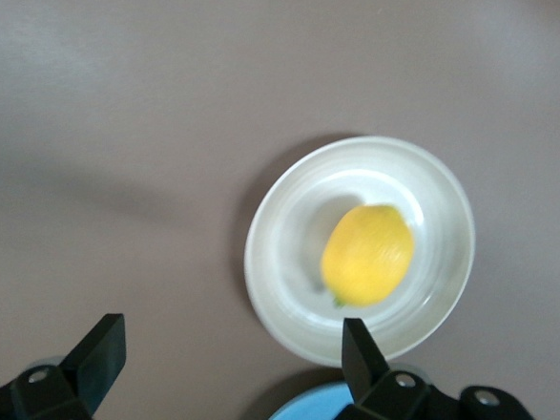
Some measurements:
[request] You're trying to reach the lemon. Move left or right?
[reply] right
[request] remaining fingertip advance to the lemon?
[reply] Roughly 10.4 centimetres ahead of the tips.
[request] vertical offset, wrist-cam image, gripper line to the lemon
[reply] Looks like 1.0 centimetres up.
